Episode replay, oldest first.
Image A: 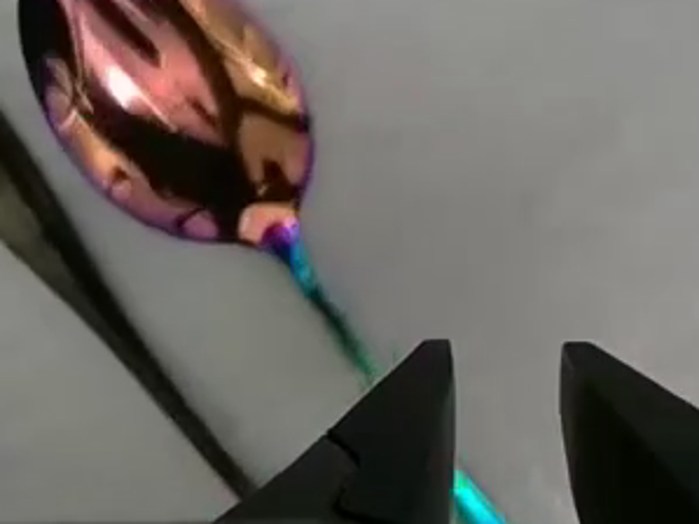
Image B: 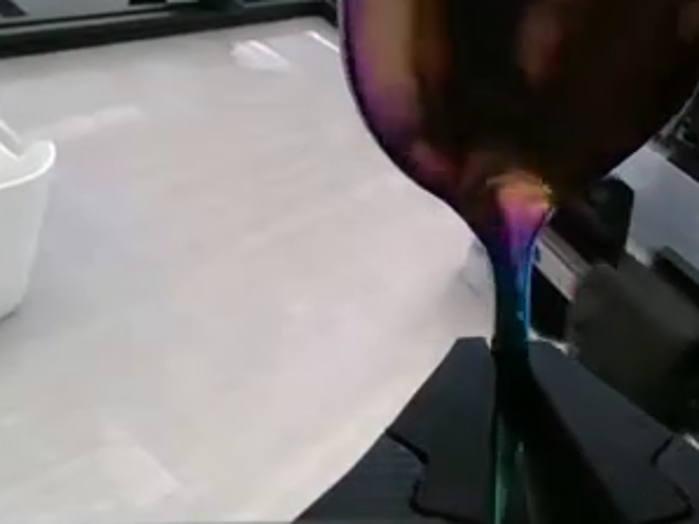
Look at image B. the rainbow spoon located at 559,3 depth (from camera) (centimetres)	10
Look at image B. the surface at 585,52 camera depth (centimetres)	10
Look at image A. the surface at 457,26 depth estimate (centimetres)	16
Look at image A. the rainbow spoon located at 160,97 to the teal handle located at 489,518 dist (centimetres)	13
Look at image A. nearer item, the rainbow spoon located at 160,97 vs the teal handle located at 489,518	rainbow spoon
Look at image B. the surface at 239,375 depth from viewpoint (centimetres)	39
